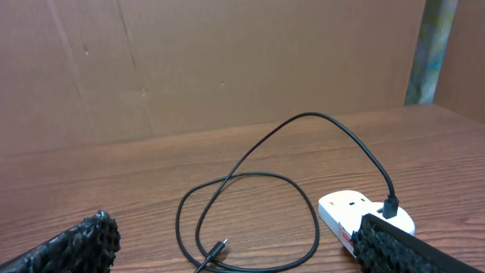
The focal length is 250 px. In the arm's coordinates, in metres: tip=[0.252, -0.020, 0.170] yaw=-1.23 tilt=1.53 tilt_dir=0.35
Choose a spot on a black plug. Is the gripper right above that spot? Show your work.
Black plug: at (391, 203)
Going straight down, the gripper lands: below the image
Error right in the image ~ 0.135 m
Error up in the image ~ 0.114 m
Image right, in the arm's axes = (cos(yaw), sin(yaw)) = (cos(-1.23), sin(-1.23)) = (0.334, -0.942)
Image up, in the arm's axes = (-sin(yaw), cos(yaw)) = (0.942, 0.334)
Move = error right * image right + error up * image up = 0.135 * (0.334, -0.942) + 0.114 * (0.942, 0.334) = (0.152, -0.089) m
Target = tip + move = (0.252, -0.020) + (0.152, -0.089) = (0.404, -0.109) m
Distance to move = sqrt(0.152**2 + (-0.089)**2) = 0.176 m
Lined up (within 0.02 m)? 0.176 >= 0.02, so no
